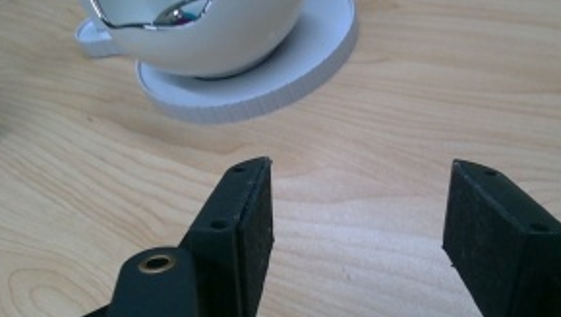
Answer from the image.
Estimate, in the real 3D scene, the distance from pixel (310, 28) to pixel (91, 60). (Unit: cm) 20.2
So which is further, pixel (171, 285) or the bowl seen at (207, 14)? bowl seen at (207, 14)
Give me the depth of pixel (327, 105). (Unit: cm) 26.4
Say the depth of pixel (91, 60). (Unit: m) 0.385
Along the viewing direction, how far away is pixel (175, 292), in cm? 6.4
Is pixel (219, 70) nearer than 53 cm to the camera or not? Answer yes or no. Yes
